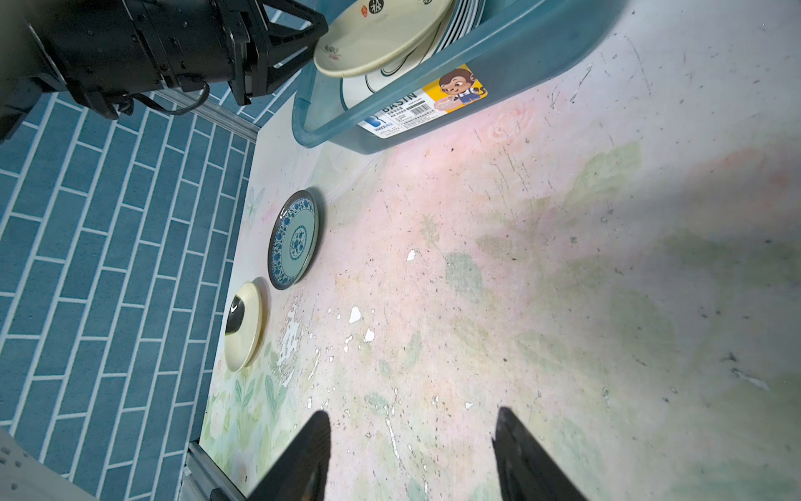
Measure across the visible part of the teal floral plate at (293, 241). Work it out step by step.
True span ~ 15.2 cm
Opposite edges: (282, 289), (305, 191)
Apparent span = sqrt((305 - 282)**2 + (289 - 191)**2) = 101 px
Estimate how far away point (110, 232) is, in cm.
56.5
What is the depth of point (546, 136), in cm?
22.0
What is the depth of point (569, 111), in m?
0.212
